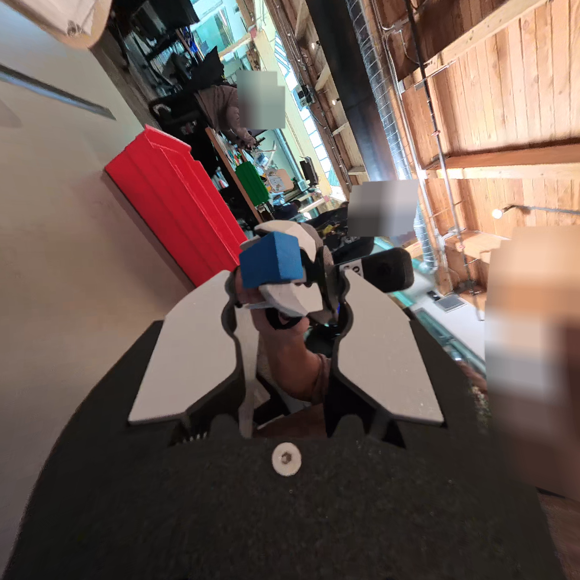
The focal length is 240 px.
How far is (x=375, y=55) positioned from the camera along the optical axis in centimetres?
297.5

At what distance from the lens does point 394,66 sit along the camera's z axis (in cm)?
338.7

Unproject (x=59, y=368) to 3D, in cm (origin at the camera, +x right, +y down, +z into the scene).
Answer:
(-19.7, 6.7, 20.8)

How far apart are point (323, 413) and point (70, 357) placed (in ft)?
1.340

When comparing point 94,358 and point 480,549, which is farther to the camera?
point 94,358

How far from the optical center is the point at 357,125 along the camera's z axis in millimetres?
3858

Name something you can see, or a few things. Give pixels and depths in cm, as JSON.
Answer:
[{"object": "block", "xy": [271, 263], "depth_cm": 15.9}]

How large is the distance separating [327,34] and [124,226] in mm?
4575

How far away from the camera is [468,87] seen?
287.7 cm

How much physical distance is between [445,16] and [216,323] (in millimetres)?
4423

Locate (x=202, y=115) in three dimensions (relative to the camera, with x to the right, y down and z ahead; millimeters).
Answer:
(-664, -1326, 1846)

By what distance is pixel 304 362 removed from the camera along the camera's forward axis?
1.481 feet

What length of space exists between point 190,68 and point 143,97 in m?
1.621

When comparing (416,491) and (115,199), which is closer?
(416,491)

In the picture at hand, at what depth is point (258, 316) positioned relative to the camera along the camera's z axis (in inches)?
11.78

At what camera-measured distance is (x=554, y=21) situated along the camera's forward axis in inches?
76.02

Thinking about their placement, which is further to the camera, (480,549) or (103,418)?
(103,418)

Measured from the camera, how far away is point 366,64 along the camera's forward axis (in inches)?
122.18
